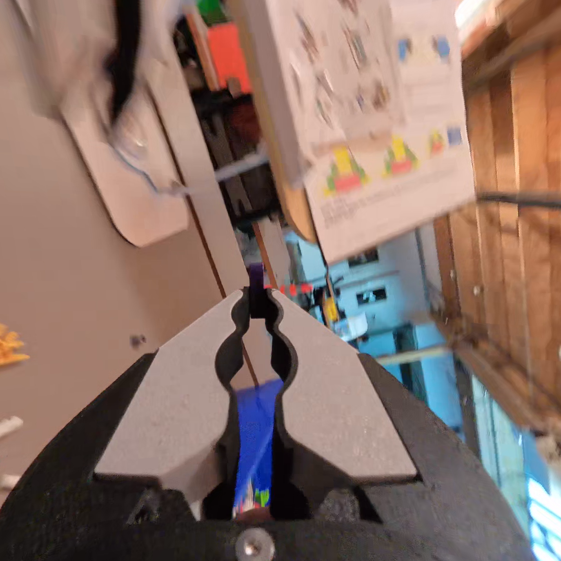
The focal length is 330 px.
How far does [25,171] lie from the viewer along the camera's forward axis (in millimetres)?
221

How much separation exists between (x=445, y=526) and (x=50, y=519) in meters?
0.068

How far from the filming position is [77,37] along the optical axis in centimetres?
9.4

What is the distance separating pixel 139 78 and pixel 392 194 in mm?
307

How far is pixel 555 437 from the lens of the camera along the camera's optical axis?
4.420m

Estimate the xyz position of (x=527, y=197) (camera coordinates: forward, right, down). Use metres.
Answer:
(3.743, 2.524, -0.795)

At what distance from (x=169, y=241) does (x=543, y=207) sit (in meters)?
4.163

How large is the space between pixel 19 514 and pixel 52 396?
0.564 feet

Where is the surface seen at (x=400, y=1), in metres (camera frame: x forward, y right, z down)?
(0.384, 0.117, -0.276)

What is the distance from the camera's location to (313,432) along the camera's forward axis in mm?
69

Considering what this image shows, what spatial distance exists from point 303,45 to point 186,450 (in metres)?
0.337

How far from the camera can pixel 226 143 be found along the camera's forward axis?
141.4 centimetres

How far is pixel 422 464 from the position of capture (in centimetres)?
6.4

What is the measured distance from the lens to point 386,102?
35.4cm

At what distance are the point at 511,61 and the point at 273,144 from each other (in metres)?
5.031

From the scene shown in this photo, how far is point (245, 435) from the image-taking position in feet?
0.869

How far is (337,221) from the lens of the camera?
1.096 ft

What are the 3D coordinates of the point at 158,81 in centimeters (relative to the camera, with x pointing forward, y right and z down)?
(49.1, -17.6, -27.2)
